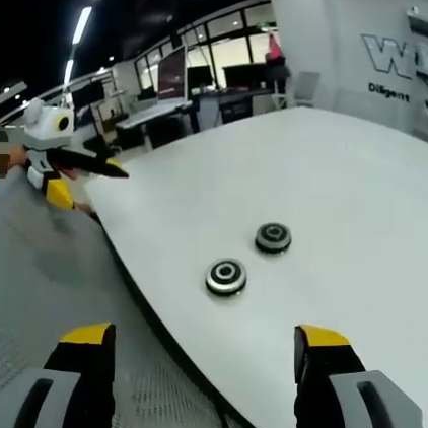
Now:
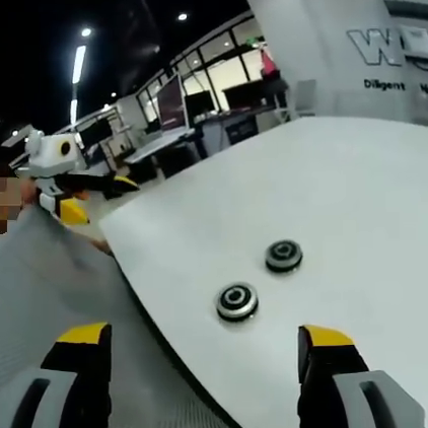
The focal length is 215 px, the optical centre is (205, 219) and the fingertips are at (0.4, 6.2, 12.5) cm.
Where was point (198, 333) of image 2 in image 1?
[186, 305]
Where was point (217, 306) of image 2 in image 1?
[206, 280]
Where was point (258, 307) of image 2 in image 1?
[246, 285]
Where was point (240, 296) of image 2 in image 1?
[230, 272]
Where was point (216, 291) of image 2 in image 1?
[206, 265]
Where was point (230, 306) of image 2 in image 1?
[220, 281]
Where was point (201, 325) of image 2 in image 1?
[189, 297]
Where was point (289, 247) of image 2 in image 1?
[280, 231]
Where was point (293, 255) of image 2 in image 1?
[283, 238]
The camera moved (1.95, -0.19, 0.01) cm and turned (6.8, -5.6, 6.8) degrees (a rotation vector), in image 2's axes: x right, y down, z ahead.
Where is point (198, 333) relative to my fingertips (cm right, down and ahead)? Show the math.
Match in image 1: (186, 305)
Lens distortion: large, but it mostly cancels out here
Without the rotation = (186, 305) rotated by (-6.8, 5.6, -6.8) degrees = (219, 337)
Disparity in x = 219 - 198 = 21 px
Pixels from centre = 219 - 205 = 14 px
Depth = (focal length * move right - pixels from centre * move ahead) / disparity = (215 * 1.95 - 14 * 0.01) / 21 = (419.25 - 0.14) / 21 = 419.11 / 21 = 20.0 cm
Right of the camera ≈ -0.8 cm
Down from the camera ≈ 11.7 cm
Offset = (right, down, depth) - fingertips = (-0.8, 11.7, 20.0) - (0.4, 6.2, 12.5) = (-1.2, 5.5, 7.5) cm
Would the fingertips close on that exact spot? no
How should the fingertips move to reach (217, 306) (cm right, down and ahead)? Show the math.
Match in image 1: (206, 280)
Lens distortion: small
Without the rotation = (206, 280) rotated by (-6.8, 5.6, -6.8) degrees = (237, 307)
Disparity in x = 237 - 217 = 20 px
Pixels from centre = 237 - 205 = 32 px
Depth = (focal length * move right - pixels from centre * move ahead) / disparity = (215 * 1.95 - 32 * 0.01) / 20 = (419.25 - 0.32) / 20 = 418.93 / 20 = 20.9 cm
Right of the camera ≈ 1.2 cm
Down from the camera ≈ 9.0 cm
Offset = (right, down, depth) - fingertips = (1.2, 9.0, 20.9) - (0.4, 6.2, 12.5) = (0.8, 2.8, 8.4) cm
Would the fingertips close on that exact spot? no
